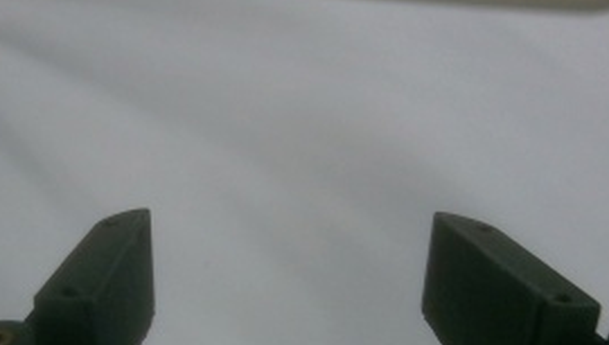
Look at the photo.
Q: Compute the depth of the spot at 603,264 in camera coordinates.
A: 10.6 inches
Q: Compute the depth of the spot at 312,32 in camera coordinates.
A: 12.1 inches
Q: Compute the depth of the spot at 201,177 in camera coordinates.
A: 10.2 inches
